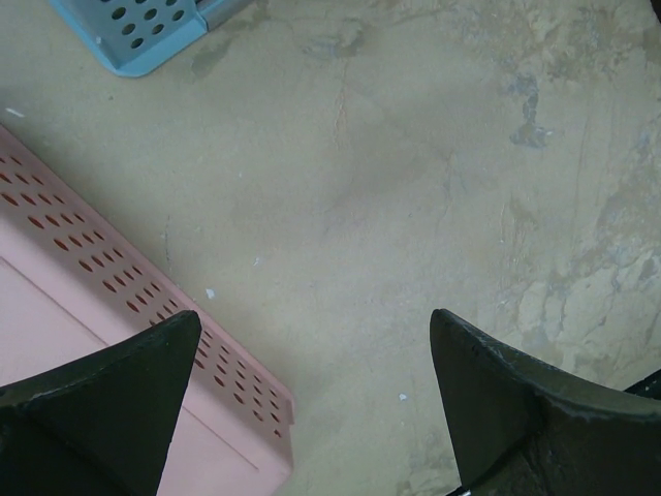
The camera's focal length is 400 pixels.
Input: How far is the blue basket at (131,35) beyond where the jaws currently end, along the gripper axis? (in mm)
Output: 162 mm.
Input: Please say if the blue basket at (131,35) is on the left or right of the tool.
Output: Left.
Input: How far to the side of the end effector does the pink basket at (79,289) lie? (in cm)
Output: Left: 11 cm.
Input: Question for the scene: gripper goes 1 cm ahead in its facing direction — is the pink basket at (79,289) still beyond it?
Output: Yes.
